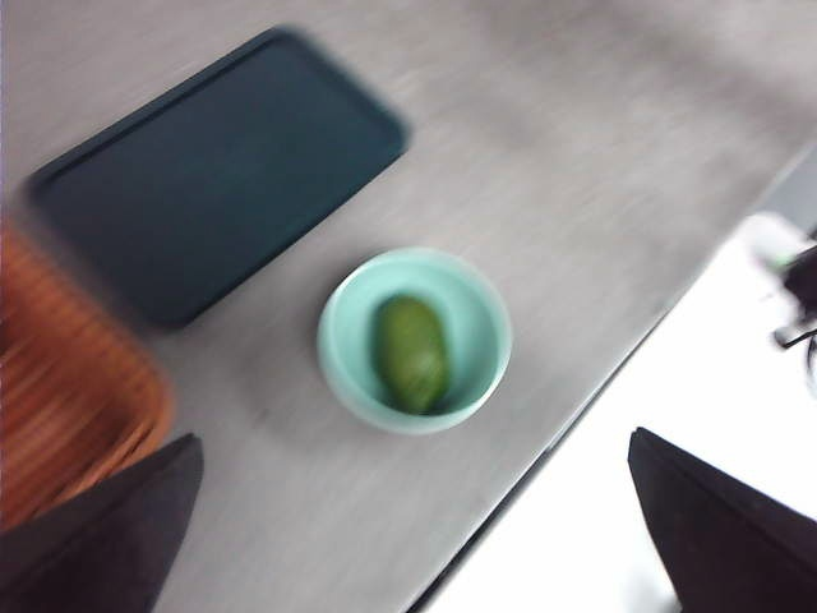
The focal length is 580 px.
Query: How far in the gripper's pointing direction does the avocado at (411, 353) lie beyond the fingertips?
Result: 24.0 centimeters
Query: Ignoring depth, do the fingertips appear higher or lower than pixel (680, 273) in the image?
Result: lower
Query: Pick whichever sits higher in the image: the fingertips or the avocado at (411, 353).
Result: the avocado at (411, 353)
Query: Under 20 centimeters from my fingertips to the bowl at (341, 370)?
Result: no
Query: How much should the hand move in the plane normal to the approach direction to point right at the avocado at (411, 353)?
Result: left by 0.5 centimeters, then down by 9.0 centimeters
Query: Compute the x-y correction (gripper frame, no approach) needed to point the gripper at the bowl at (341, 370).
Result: left by 5.0 centimeters, then down by 9.8 centimeters
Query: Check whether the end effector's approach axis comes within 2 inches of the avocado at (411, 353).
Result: no
